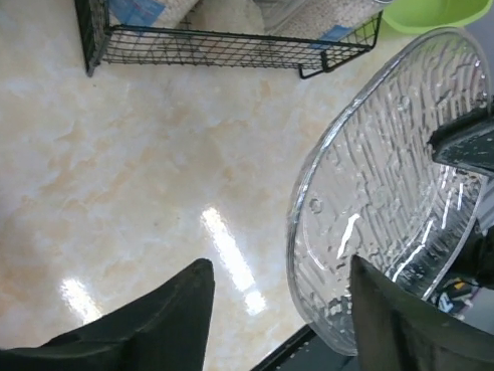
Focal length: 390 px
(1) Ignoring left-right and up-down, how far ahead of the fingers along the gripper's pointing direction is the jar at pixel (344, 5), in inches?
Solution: roughly 10.6 inches
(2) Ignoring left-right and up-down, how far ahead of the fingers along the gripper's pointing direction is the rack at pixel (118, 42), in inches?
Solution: roughly 9.1 inches
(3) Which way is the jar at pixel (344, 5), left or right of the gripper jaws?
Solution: right
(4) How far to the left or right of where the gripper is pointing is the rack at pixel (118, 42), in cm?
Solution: left by 13.3 centimeters
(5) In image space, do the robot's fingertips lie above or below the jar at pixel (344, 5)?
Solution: below
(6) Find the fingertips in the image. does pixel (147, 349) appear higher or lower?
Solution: lower
